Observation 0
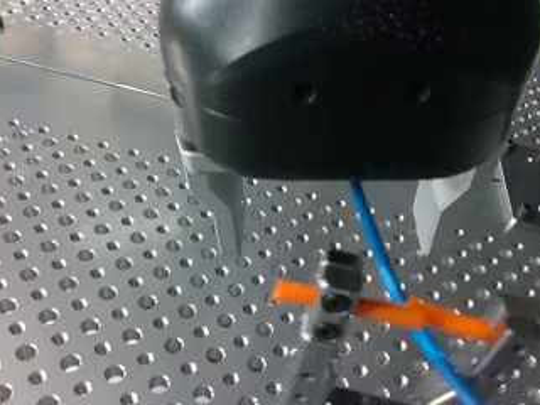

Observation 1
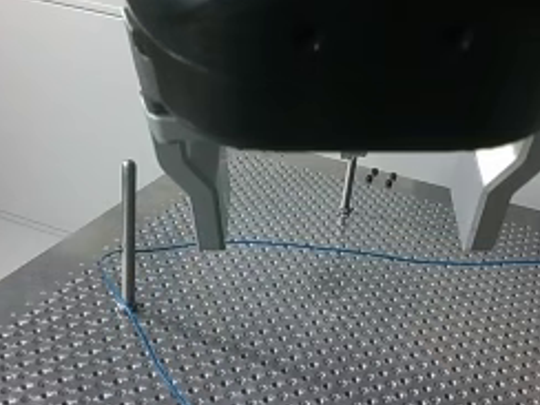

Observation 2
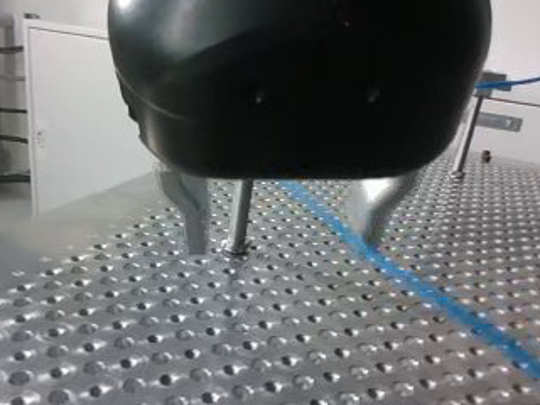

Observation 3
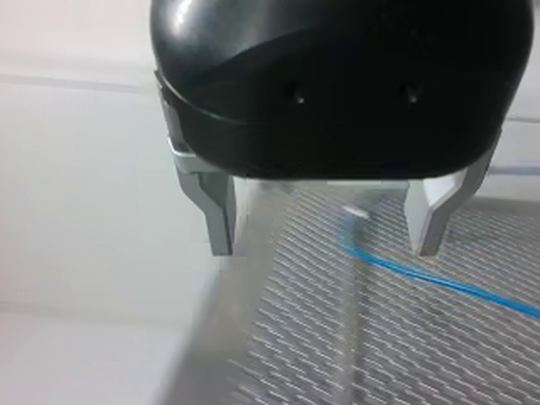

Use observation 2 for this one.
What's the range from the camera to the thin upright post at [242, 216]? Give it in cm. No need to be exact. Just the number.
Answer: 32
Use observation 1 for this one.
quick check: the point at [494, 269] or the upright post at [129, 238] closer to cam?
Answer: upright post at [129, 238]
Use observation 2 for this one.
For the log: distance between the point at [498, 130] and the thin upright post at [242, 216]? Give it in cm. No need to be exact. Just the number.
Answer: 94
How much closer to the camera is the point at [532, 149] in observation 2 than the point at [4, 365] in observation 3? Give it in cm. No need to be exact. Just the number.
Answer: 27
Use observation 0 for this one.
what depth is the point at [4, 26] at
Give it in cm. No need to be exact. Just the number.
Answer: 43
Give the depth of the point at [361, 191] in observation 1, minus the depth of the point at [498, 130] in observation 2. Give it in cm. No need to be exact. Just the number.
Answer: -16
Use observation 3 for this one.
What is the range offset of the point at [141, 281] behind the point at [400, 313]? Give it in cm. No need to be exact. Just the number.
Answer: 101
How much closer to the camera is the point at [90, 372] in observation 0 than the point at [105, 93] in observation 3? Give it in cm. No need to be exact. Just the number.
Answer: 104
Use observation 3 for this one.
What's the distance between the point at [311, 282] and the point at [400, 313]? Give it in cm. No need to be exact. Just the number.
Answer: 9
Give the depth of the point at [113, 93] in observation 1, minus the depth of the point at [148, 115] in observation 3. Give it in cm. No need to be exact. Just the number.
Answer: 45
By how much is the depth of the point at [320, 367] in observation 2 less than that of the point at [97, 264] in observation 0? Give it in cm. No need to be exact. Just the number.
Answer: 4
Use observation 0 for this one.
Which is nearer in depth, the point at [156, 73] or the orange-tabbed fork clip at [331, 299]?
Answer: orange-tabbed fork clip at [331, 299]
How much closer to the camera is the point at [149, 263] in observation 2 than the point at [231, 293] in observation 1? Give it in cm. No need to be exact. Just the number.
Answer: 40
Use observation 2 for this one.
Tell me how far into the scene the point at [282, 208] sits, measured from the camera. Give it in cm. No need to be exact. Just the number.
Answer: 42
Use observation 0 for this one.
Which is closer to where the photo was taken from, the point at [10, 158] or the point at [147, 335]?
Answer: point at [147, 335]
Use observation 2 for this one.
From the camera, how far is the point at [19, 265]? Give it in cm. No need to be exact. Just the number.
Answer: 28
